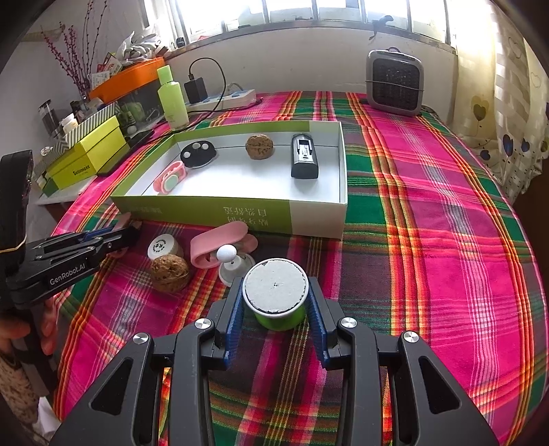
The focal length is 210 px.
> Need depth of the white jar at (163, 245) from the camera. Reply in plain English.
The white jar at (163, 245) is at a depth of 15.1 centimetres.
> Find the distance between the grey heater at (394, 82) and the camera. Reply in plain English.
The distance from the camera to the grey heater at (394, 82) comes out to 27.2 centimetres.
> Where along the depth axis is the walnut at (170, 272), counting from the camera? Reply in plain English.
The distance from the camera to the walnut at (170, 272) comes out to 12.9 centimetres.
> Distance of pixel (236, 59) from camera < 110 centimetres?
yep
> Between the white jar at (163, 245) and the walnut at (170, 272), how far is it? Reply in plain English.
The real-world distance between the walnut at (170, 272) and the white jar at (163, 245) is approximately 3.3 centimetres.
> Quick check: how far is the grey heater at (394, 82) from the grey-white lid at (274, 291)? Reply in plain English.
The real-world distance between the grey heater at (394, 82) and the grey-white lid at (274, 291) is approximately 41.6 centimetres.
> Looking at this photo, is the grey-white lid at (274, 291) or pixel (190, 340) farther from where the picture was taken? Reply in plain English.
Checking the grey-white lid at (274, 291) against pixel (190, 340), the farther from the camera turns out to be the grey-white lid at (274, 291).
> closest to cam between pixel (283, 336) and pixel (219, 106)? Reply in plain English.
Looking at pixel (283, 336) and pixel (219, 106), what sits nearer the lens is pixel (283, 336).
